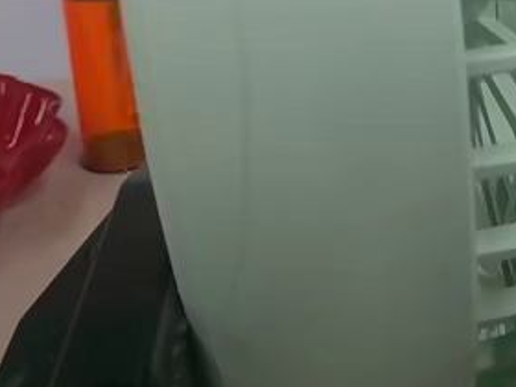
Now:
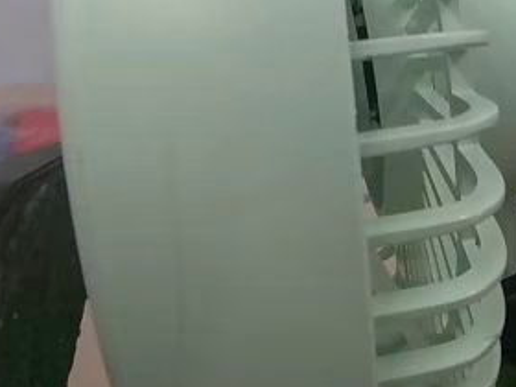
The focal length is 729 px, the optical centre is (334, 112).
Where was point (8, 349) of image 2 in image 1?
on the gripper
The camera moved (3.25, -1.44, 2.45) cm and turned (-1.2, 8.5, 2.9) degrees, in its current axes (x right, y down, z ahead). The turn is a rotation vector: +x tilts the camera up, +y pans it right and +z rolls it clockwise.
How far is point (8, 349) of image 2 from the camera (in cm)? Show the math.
Same point in image 1: it moves with the camera, so can't triangulate
Estimated depth ~ 6.5 cm
